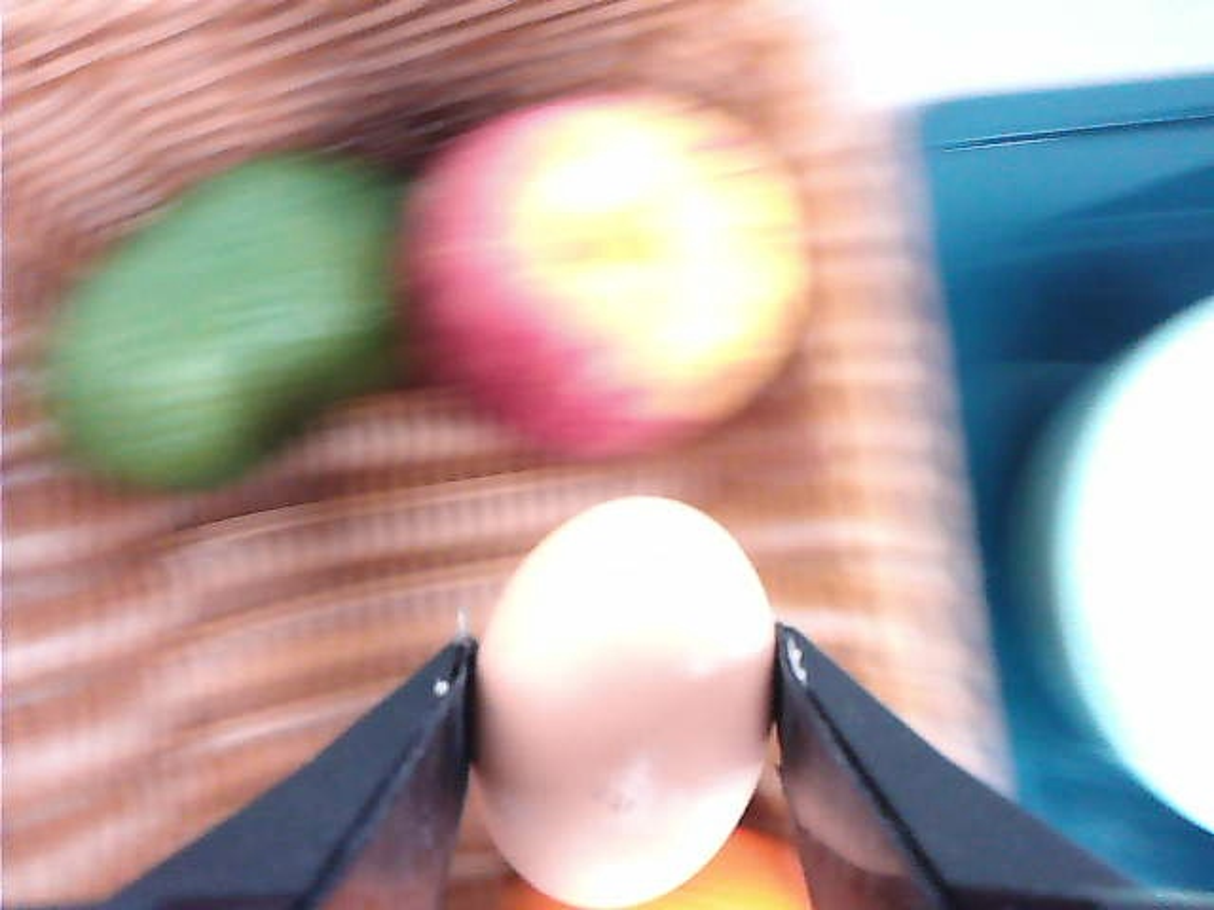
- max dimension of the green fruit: 78 mm.
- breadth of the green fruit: 50 mm.
